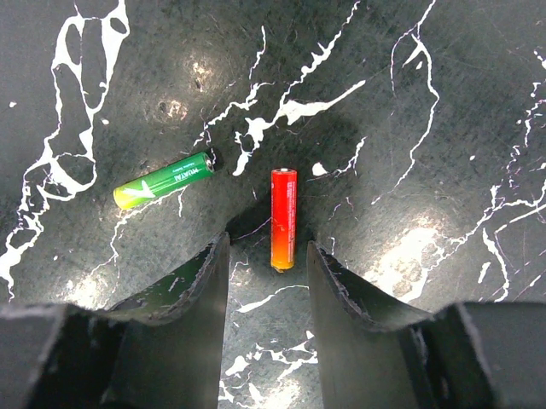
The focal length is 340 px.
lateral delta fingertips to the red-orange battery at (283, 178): Right by 5 mm
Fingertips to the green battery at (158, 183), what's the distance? 57 mm
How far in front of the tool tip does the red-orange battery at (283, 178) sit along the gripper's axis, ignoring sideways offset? 14 mm
